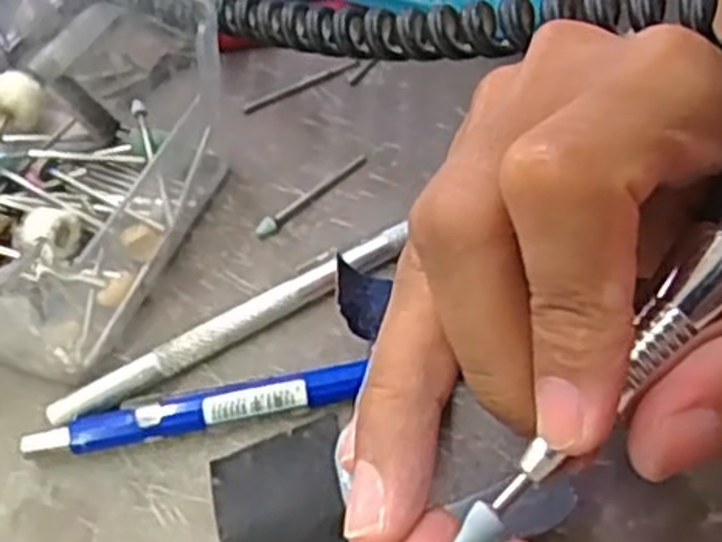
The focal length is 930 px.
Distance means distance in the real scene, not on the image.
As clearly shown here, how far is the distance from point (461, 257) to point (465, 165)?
0.053 ft

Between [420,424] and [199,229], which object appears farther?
[199,229]

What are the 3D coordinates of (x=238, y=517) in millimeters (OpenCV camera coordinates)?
(-27, 55, 229)

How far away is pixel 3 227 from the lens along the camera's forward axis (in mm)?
269

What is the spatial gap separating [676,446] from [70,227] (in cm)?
18.2

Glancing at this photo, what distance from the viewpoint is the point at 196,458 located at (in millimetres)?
241

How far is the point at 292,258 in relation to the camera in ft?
0.891

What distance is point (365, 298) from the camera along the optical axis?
0.834 feet

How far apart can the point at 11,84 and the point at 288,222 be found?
99 millimetres

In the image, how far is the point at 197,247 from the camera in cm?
27.7

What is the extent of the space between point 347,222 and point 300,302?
3.2cm

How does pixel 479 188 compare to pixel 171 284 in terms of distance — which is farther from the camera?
pixel 171 284

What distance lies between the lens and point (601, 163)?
137 millimetres

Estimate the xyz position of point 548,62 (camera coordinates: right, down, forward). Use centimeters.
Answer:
(3.7, -4.0, 17.4)

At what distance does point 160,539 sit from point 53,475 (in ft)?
0.107

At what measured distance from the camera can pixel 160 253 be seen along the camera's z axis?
0.269m

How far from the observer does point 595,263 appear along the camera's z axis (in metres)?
0.141

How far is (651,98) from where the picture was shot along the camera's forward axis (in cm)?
15.0

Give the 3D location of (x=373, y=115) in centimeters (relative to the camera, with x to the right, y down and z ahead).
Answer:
(0.4, -5.1, 30.1)

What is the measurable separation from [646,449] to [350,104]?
180 millimetres
